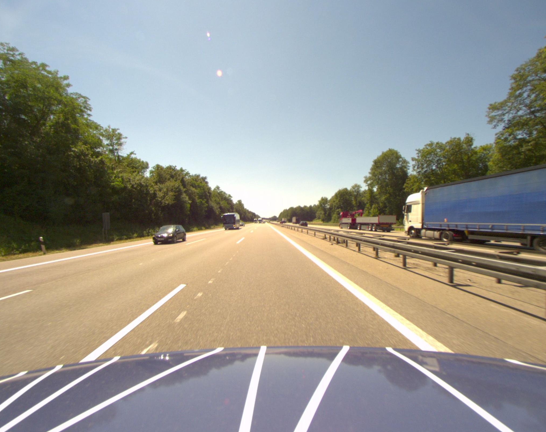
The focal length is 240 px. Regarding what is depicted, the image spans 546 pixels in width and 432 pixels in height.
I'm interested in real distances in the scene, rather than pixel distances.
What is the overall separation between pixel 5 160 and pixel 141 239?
12.5m

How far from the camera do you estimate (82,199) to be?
22761 mm

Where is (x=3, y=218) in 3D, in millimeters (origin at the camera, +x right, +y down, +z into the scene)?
(-18709, 171, 16117)

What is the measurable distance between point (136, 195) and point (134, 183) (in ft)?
5.50

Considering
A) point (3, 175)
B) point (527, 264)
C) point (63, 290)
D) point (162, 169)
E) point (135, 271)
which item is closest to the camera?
point (527, 264)

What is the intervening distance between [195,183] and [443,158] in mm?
63380

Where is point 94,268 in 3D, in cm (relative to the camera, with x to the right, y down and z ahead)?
(-710, 208, 930)

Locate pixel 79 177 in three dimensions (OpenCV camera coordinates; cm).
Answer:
(-1798, -352, 2192)

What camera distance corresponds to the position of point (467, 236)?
15.2m

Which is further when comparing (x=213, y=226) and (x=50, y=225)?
(x=213, y=226)

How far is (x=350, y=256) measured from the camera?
35.7 feet

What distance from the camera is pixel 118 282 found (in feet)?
22.9

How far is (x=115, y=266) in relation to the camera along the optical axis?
959 centimetres

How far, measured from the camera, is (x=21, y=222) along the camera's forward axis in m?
16.7

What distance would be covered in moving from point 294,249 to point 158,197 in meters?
33.7

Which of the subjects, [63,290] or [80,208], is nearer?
[63,290]

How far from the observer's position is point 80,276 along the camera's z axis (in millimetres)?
7838

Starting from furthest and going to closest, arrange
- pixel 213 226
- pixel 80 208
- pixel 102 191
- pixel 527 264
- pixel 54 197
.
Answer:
pixel 213 226 → pixel 102 191 → pixel 80 208 → pixel 54 197 → pixel 527 264

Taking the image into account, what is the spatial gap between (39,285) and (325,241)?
15452 millimetres

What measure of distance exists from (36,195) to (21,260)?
9324 millimetres

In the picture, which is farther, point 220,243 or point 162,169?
point 162,169

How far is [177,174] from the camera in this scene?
57373 millimetres

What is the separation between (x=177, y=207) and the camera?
156 ft
